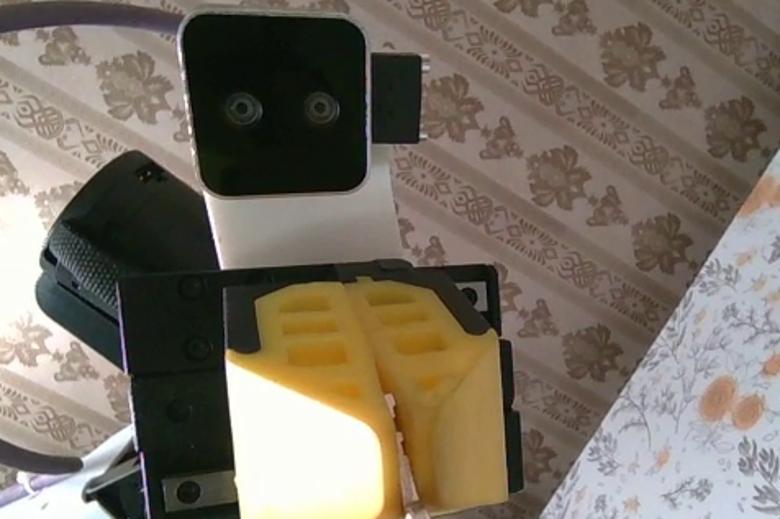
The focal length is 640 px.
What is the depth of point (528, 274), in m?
0.695
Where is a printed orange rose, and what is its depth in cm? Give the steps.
Location: (718, 400)
Endpoints: (703, 419), (733, 379)
Span in the image = sqrt((733 - 703)**2 + (419 - 379)**2) = 50 px
Actual span ~ 3.8 cm
Distance = focal length * actual span / span in the image = 640 * 3.8 / 50 = 48.6 cm
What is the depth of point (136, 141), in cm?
62.4
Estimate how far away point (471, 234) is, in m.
0.680
